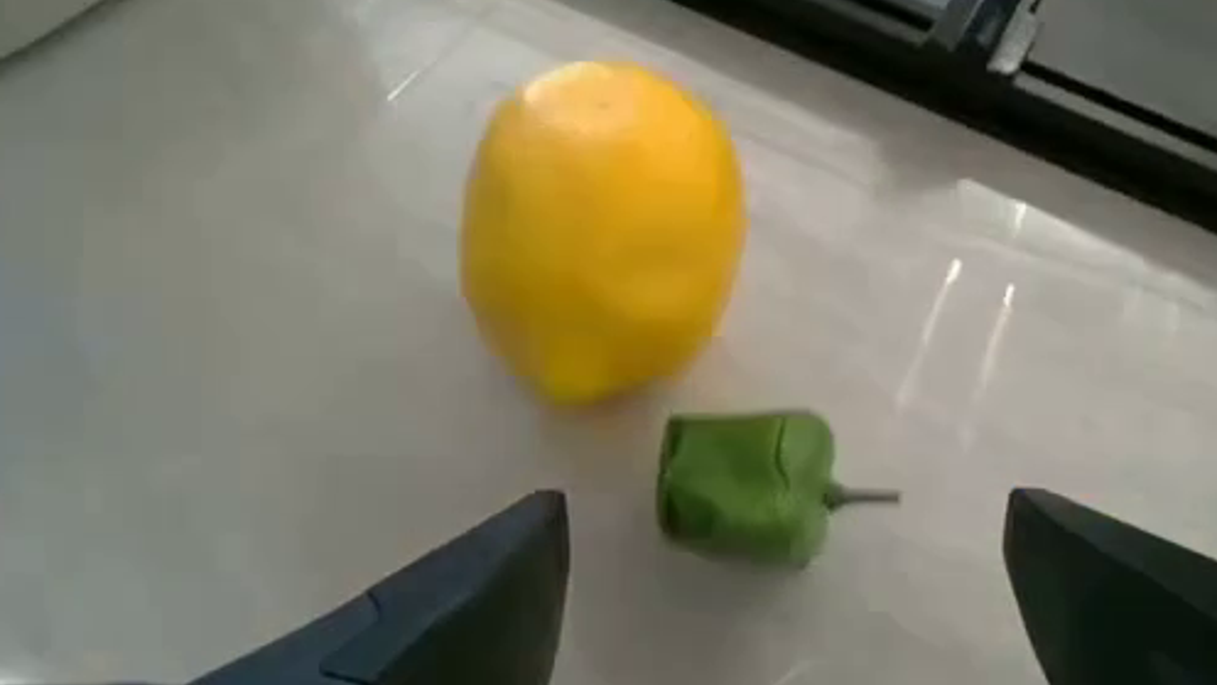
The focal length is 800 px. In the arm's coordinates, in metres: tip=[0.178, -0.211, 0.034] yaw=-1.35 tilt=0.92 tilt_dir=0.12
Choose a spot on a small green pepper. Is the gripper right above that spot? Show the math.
Small green pepper: at (752, 494)
Going straight down, the gripper lands at: (753, 615)
Gap right in the image ≈ -0.003 m
Gap up in the image ≈ 0.016 m
Image right, in the arm's axes = (cos(yaw), sin(yaw)) = (cos(-1.35), sin(-1.35)) = (0.219, -0.976)
Image up, in the arm's axes = (-sin(yaw), cos(yaw)) = (0.976, 0.219)
Move = gap right * image right + gap up * image up = -0.003 * (0.219, -0.976) + 0.016 * (0.976, 0.219) = (0.015, 0.006) m
Target = tip + move = (0.178, -0.211) + (0.015, 0.006) = (0.193, -0.205) m
Length of the move = sqrt(0.015^2 + 0.006^2) = 0.016 m
Lined up (within 0.02 m)? 0.016 < 0.02, so yes
